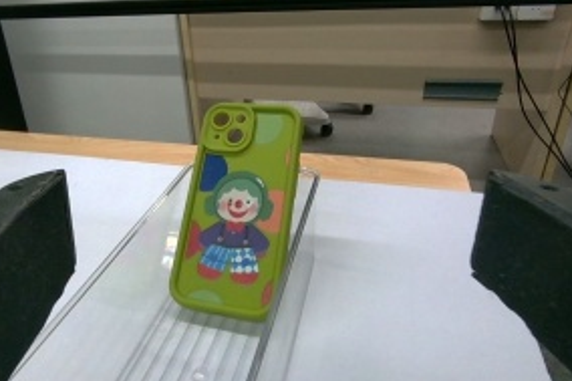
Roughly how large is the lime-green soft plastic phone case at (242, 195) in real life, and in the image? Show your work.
Physical size ≈ 15.0 cm
Edges: (219, 314), (261, 104)
Size in pixels = √((261 - 219)² + (314 - 104)²) = 214 px
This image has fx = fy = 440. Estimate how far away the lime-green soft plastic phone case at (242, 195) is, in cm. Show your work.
Depth = focal length · physical size / size in pixels = 440 · 15.0 / 214 = 30.8 cm
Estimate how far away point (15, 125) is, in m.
1.627
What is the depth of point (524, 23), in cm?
119.5
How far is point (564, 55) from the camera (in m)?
1.204
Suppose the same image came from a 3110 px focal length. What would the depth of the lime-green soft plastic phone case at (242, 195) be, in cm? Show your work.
Depth = focal length · physical size / size in pixels = 3110 · 15.0 / 214 = 218.0 cm
